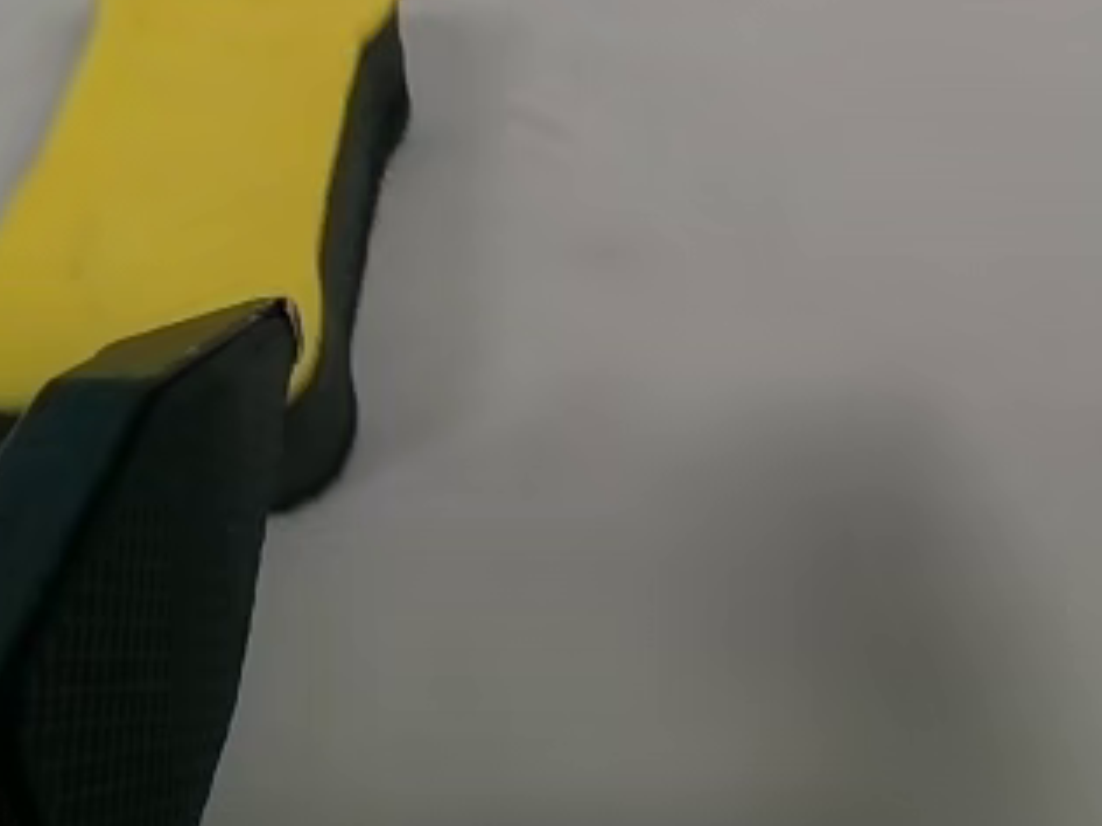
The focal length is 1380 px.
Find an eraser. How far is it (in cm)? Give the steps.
Location: (183, 180)
Endpoints: (28, 164), (369, 224)
Size in pixels = sqrt((369 - 28)^2 + (224 - 164)^2) = 346 px
True size ≈ 3.4 cm
Distance = focal length * true size / size in pixels = 1380 * 3.4 / 346 = 13.6 cm
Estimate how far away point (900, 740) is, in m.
0.11
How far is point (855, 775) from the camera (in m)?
0.10
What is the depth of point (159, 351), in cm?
8.4
